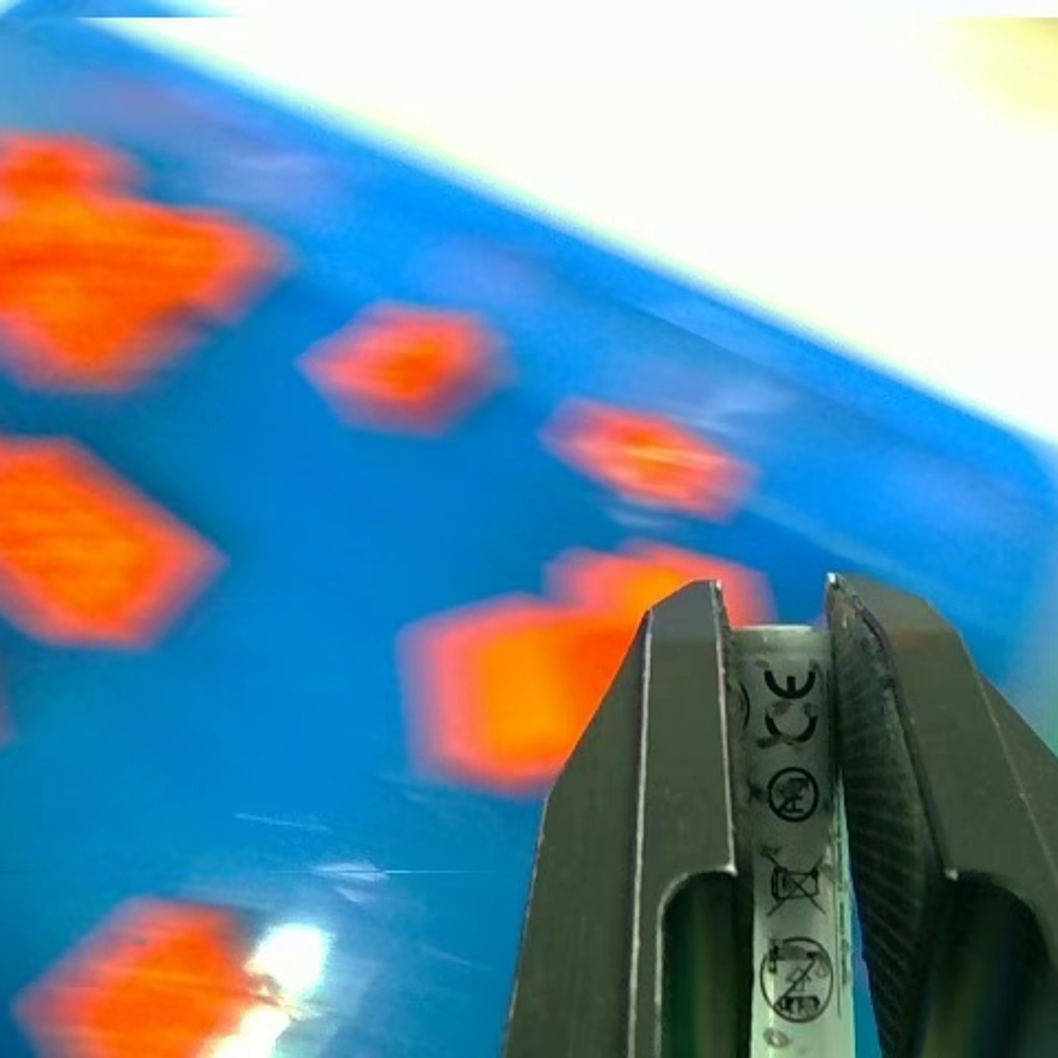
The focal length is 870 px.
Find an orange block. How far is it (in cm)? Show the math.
Position in the image: (54, 538)
Edges: (14, 620), (118, 481)
Apparent size = √((118 - 14)² + (620 - 481)²) = 174 px
Actual size ≈ 4.0 cm
Distance = focal length × actual size / apparent size = 870 × 4.0 / 174 = 20.0 cm
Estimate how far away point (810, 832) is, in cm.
8.5
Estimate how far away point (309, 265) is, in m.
0.252
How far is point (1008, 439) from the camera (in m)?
0.223
